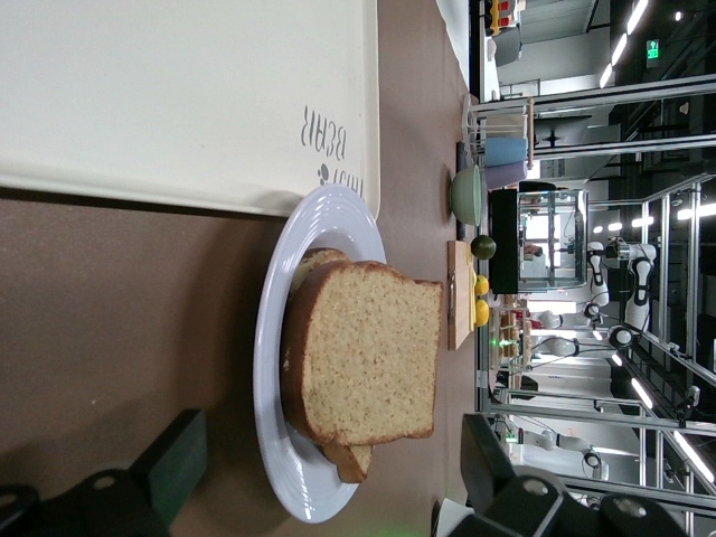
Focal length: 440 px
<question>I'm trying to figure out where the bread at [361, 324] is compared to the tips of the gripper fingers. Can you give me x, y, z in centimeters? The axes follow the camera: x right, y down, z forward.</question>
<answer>(1.1, -3.1, 9.6)</answer>
